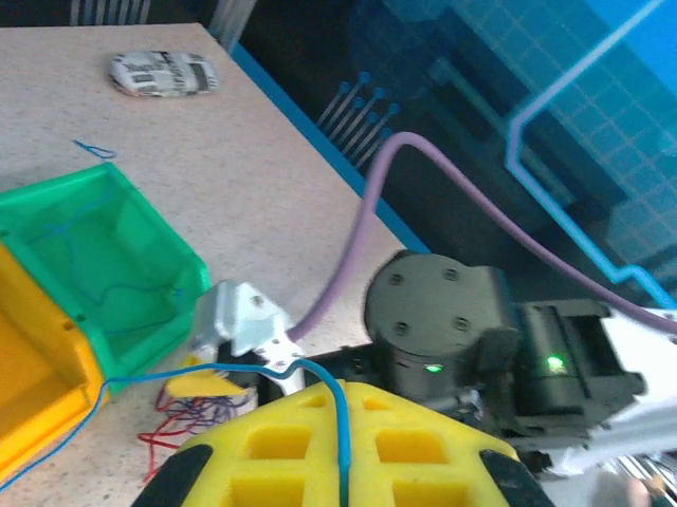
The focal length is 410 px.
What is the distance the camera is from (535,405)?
0.226 meters

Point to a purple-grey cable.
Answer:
(367, 211)

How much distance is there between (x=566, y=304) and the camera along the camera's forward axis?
257mm

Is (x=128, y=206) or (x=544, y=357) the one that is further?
(x=128, y=206)

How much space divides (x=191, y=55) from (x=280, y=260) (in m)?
0.350

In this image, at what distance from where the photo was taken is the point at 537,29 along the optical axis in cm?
54.3

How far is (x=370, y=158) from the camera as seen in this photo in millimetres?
757

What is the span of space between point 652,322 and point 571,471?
0.722ft

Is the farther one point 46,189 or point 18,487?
point 46,189

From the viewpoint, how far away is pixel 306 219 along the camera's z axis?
24.57 inches

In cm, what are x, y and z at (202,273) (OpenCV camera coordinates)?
(-12.9, 1.9, 39.0)

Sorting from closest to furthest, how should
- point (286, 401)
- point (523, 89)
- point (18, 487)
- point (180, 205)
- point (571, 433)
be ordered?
point (286, 401) < point (571, 433) < point (18, 487) < point (180, 205) < point (523, 89)

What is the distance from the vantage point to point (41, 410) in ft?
0.970

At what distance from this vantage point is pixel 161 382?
0.391 m

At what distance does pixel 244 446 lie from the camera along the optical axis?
0.212ft

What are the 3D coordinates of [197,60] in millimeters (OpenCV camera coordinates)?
(-213, -291, 618)

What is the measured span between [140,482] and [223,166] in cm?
40.1

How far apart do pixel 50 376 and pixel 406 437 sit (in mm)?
378
